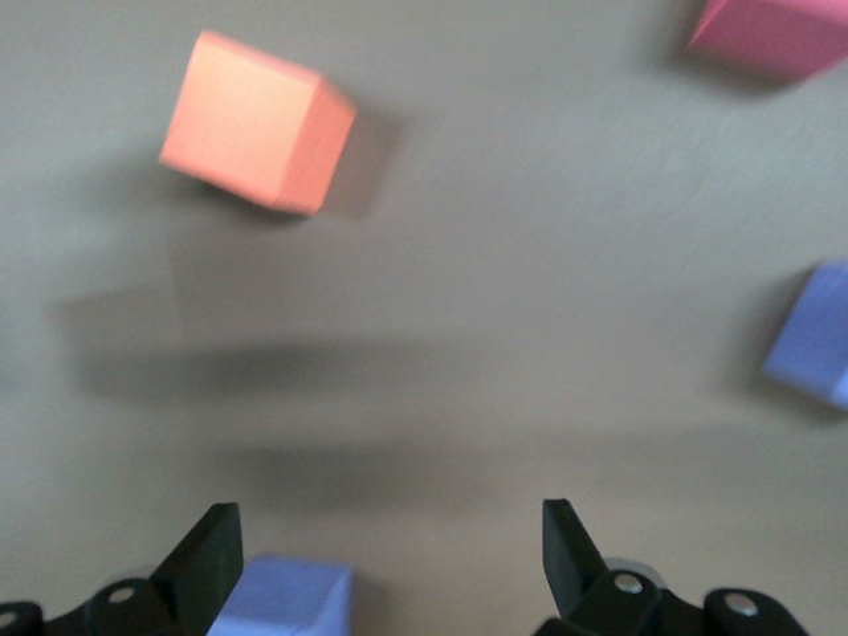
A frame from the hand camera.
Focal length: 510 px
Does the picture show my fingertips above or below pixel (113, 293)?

below

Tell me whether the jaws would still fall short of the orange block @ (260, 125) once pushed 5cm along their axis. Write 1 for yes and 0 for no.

1

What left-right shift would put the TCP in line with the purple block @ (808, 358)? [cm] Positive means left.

-18.8

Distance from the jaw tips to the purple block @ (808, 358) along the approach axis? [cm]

7.4

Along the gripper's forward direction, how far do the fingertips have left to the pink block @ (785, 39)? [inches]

3.0

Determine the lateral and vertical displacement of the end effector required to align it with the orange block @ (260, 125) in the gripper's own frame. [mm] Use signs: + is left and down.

64, -140

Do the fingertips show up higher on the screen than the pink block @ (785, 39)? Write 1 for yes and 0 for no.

0

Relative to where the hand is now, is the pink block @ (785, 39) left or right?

right

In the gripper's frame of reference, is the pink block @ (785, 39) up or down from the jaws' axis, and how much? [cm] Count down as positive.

-17.4

